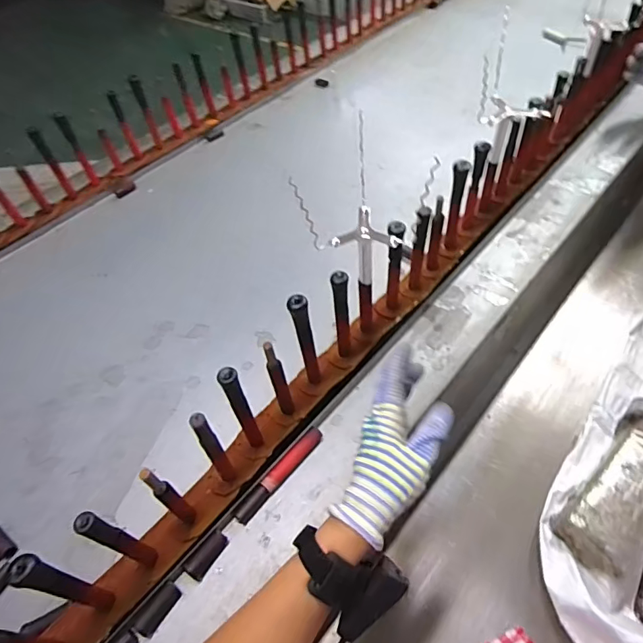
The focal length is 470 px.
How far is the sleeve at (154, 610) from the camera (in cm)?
46.2
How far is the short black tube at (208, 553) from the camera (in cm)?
48.7
